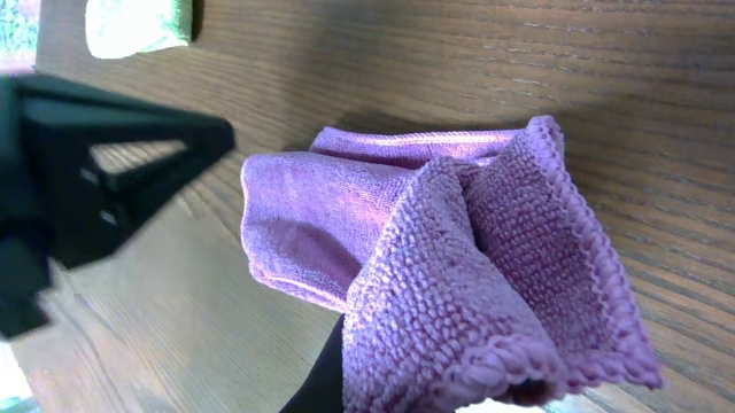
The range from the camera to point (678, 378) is 13.7 centimetres.
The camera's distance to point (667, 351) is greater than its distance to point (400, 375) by 7.6 centimetres.
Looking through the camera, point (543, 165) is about 10.2 centimetres away.
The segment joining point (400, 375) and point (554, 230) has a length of 5.9 centimetres.
